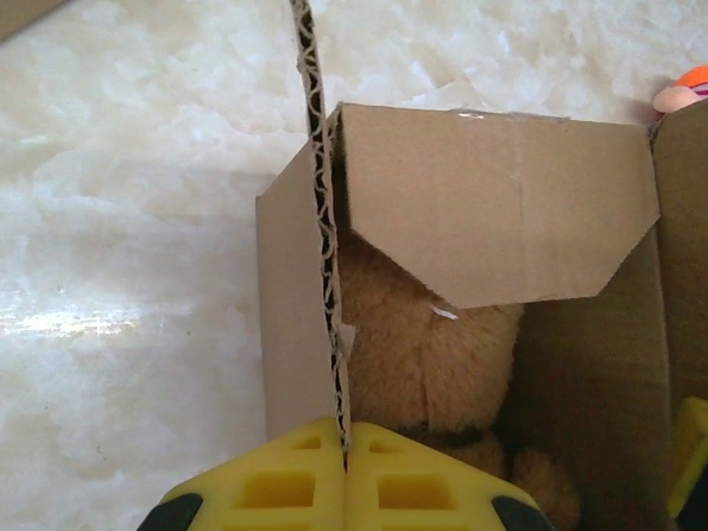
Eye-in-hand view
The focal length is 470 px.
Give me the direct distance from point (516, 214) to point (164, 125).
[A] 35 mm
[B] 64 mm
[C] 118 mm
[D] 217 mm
[D]
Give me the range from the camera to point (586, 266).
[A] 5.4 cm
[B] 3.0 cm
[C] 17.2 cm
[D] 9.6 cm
[C]
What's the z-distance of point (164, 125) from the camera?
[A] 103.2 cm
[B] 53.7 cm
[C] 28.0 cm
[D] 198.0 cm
[C]
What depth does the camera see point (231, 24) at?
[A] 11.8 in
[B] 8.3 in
[A]
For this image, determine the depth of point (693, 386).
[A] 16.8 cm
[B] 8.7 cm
[A]
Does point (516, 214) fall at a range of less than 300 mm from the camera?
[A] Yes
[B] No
[A]
